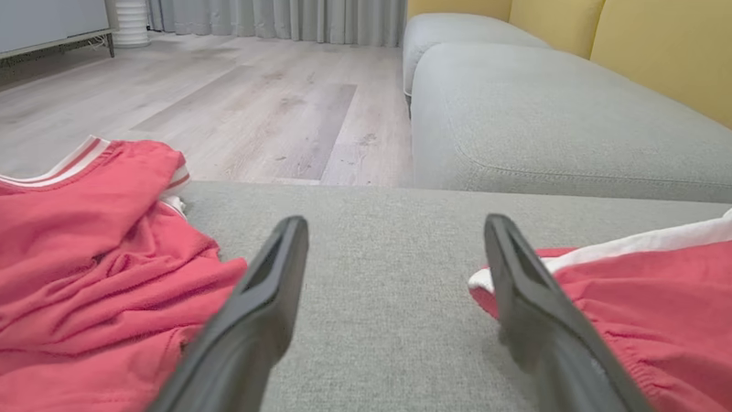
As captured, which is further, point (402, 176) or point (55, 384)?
point (402, 176)

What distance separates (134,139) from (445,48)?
3.540 ft

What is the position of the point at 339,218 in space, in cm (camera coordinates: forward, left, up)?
(36.4, 2.1, -1.0)

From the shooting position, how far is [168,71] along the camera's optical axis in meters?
2.403

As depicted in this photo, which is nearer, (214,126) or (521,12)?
(214,126)

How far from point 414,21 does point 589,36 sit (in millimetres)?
1049

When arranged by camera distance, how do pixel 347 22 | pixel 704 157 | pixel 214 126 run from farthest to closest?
pixel 347 22 > pixel 214 126 > pixel 704 157

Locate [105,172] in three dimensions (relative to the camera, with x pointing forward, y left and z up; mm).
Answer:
(324, 184, 24)

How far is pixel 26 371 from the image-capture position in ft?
0.686

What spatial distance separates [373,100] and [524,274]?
2087 millimetres

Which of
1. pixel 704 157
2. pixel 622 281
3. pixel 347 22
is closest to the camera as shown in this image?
pixel 622 281

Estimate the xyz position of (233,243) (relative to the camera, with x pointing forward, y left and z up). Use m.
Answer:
(0.326, 0.094, -0.026)

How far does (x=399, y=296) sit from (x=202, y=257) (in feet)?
0.403

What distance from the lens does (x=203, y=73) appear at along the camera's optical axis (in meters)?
2.406

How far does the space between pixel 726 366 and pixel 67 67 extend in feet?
9.674

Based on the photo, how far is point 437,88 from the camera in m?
1.000

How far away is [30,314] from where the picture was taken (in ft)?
0.717

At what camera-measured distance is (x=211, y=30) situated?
364.0cm

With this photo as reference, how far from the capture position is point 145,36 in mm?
2994

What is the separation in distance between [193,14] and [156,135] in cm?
248.2

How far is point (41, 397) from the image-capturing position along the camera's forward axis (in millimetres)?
196

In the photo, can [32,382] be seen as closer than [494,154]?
Yes

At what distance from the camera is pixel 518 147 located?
61.8 centimetres
